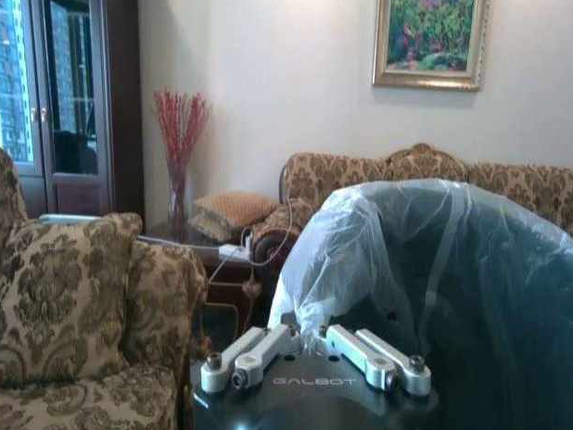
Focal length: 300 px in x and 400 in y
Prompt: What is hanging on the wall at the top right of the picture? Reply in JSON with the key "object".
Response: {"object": "framed painting"}

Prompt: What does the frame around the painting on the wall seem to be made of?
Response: Gold-colored wood

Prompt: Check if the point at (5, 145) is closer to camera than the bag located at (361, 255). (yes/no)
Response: No.

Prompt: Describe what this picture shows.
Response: A robot gripper is in front of a bin lined with a clear plastic bag, in a living room with patterned sofas, a framed painting and a vase of red branches.

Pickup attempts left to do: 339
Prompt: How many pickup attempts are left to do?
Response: There are 339 pickup attempts left to do.

